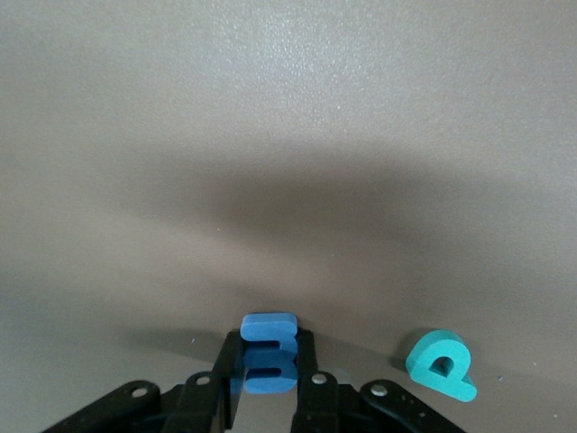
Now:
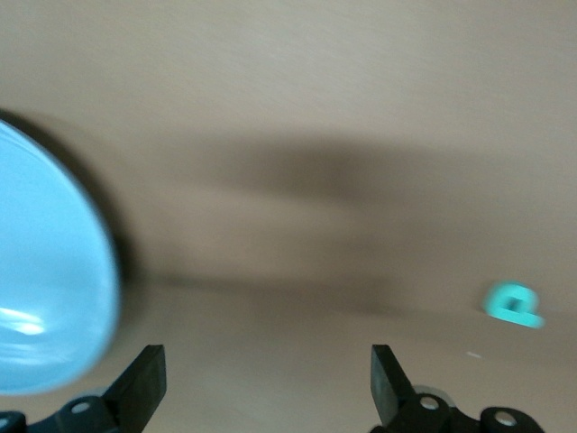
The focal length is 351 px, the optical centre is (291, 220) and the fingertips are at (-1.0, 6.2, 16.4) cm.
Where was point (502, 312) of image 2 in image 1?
[427, 376]
